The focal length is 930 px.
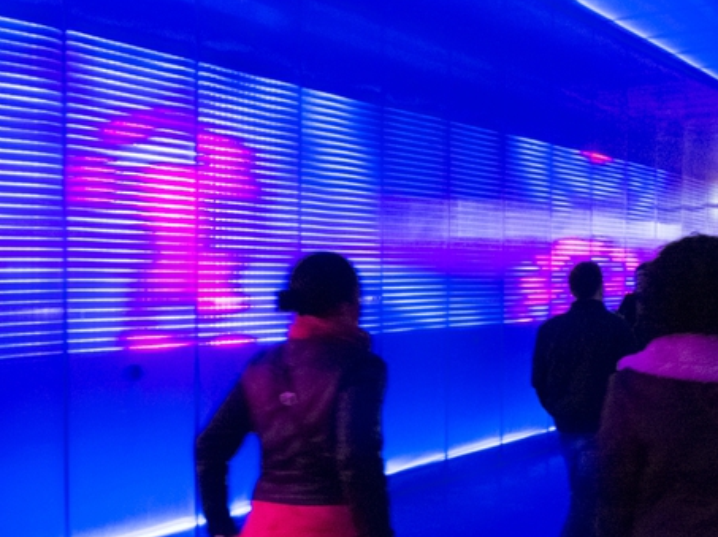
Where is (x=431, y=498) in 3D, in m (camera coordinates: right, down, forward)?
(0.58, 1.86, 7.55)

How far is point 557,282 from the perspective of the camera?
10.3m

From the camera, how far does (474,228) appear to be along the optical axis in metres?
8.82

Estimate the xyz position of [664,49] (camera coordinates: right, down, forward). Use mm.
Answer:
(3567, -2565, 11564)

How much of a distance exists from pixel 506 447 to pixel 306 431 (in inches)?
287

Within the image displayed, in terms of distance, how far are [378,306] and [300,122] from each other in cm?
165

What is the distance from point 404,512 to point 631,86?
256 inches

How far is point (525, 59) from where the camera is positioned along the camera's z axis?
938 centimetres

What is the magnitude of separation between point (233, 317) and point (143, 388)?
35.1 inches

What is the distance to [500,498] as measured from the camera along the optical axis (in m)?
7.56

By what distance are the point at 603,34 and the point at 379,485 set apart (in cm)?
904

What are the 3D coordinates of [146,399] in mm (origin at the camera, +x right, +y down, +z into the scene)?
(-1271, 788, 5440)

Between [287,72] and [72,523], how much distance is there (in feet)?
11.3

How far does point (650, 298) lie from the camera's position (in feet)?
7.32

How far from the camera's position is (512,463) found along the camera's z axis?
921 centimetres

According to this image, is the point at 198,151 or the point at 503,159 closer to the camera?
the point at 198,151

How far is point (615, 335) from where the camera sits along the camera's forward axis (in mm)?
4753

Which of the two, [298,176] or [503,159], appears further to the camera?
[503,159]

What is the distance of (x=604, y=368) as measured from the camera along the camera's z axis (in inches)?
188

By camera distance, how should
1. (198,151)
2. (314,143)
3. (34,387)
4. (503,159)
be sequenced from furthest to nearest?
(503,159), (314,143), (198,151), (34,387)

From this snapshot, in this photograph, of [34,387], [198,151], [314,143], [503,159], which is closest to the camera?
[34,387]

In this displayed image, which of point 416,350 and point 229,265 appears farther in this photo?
point 416,350

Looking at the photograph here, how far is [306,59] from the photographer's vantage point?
6.80 meters
